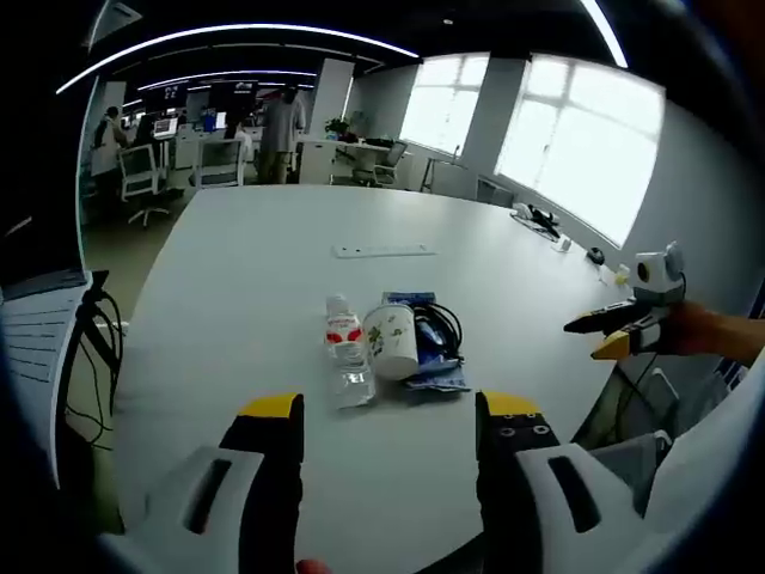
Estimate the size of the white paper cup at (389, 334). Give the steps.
Real size: about 9.7 cm
Edge pixels: (386, 304), (394, 379)
Apparent size = sqrt((394 - 386)^2 + (379 - 304)^2) = 75 px
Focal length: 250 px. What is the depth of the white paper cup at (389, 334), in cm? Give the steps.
Depth = focal length * real size / apparent size = 250 * 9.7 / 75 = 32.3 cm
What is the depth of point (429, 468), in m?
0.238
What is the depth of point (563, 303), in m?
0.666
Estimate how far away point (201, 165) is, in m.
1.633
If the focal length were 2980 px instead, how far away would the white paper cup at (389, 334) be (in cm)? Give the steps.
Depth = focal length * real size / apparent size = 2980 * 9.7 / 75 = 385.4 cm
